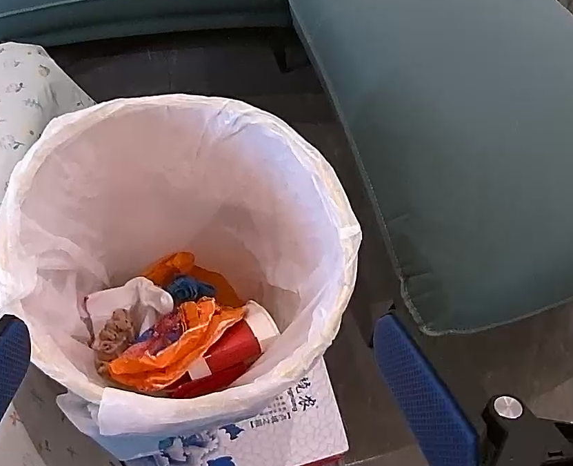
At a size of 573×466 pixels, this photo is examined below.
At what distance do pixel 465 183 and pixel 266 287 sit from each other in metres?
0.250

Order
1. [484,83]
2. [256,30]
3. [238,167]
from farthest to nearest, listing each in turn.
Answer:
[256,30] → [484,83] → [238,167]

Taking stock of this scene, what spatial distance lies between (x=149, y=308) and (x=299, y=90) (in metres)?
0.802

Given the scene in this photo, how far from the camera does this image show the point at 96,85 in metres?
0.974

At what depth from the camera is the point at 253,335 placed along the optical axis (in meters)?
0.362

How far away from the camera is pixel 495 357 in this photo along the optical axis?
2.512 ft

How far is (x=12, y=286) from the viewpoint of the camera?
0.724 ft

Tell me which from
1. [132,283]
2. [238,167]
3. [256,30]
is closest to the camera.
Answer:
[238,167]

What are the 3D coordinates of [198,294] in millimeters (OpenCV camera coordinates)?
(-93, 66, 450)

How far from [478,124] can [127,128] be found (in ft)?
1.346

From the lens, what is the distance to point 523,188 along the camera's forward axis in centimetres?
45.6

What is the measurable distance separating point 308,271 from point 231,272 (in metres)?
0.167

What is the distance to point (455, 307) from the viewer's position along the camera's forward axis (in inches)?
16.93

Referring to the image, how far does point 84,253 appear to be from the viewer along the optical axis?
1.199 ft

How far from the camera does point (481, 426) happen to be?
2.89 inches

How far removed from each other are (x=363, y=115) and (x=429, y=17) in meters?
0.231

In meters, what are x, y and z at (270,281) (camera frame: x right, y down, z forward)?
(-0.015, 0.048, 0.425)

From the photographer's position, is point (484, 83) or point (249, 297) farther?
point (484, 83)

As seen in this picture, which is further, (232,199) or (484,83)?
(484,83)

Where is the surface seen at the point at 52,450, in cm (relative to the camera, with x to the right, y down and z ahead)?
(-17.3, 17.7, 26.8)

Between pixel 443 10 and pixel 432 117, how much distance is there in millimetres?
273

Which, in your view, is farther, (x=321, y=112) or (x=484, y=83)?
(x=321, y=112)

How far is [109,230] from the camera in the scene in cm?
39.6
